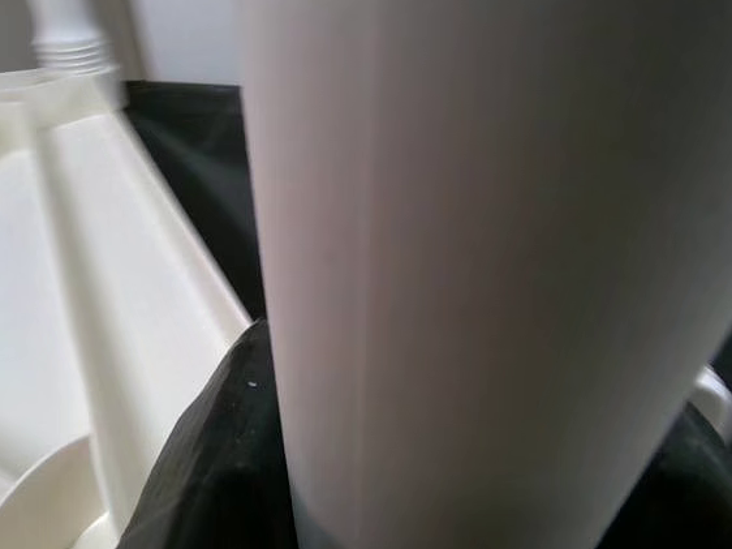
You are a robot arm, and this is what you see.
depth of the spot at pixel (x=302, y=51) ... 1.7in.
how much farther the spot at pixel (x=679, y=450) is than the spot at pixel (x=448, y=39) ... 0.8in.
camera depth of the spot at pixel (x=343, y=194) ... 1.9in.
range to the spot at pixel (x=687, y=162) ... 1.7in.
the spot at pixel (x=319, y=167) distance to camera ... 1.9in.
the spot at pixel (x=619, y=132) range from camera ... 1.6in.
